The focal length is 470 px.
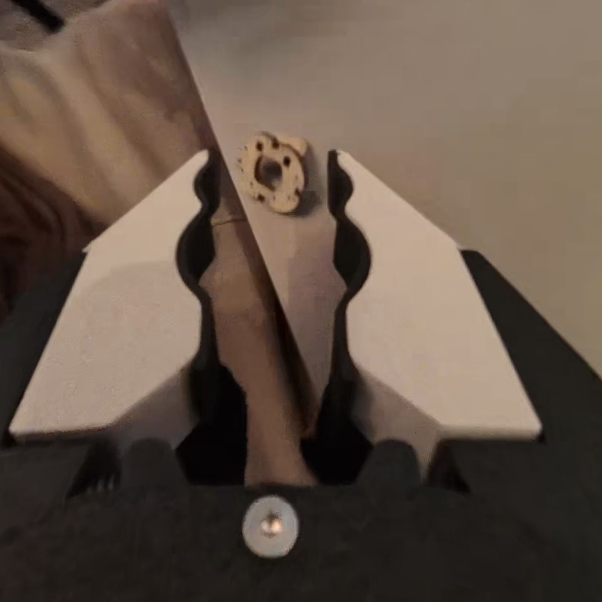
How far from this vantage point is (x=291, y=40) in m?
0.20

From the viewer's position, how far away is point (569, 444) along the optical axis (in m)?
0.07

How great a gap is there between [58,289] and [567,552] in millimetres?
81

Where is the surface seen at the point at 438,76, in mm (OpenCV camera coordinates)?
(57, -94, 180)

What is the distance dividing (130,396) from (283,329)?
0.14 metres

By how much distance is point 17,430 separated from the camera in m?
0.07

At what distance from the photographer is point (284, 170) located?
181 mm

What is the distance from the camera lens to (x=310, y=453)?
0.638 feet

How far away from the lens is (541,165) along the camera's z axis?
6.63 inches

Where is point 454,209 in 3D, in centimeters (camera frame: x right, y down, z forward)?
(5.8, -3.7, 17.6)

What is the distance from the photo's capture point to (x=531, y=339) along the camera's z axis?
0.08 metres

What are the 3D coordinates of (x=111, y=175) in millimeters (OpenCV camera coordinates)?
(-111, -76, 259)

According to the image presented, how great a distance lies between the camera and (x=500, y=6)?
175 millimetres

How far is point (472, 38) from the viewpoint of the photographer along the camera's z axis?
0.18 meters
